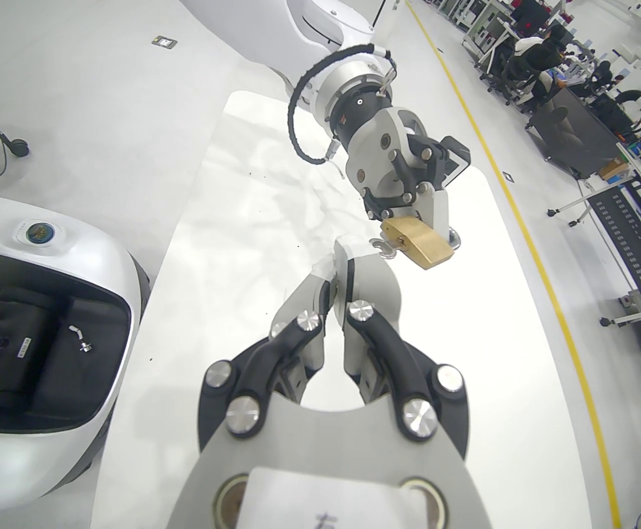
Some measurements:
Please compute the straight-line distance between the point at (155, 378) and the point at (575, 164).
(A) 4.77 meters
(B) 2.28 meters
(C) 9.95 meters
(D) 20.78 meters
A
I'm trying to figure out if the point at (132, 25) or the point at (451, 301) is closer to the camera. Which?
(A) the point at (451, 301)
(B) the point at (132, 25)
A
Which of the point at (575, 164) and the point at (515, 435) is at the greater distance from the camera?
(A) the point at (515, 435)
(B) the point at (575, 164)
B
Please verify whether the lens is less than 0.1 meters from the point at (155, 378).
(A) No
(B) Yes
A
Find the distance between the point at (177, 141) and the camera.
(A) 0.78 meters
(B) 1.27 meters
B
What's the camera depth reading for the point at (495, 174)?
(A) 1.05 meters
(B) 2.21 meters
(C) 4.64 meters
B
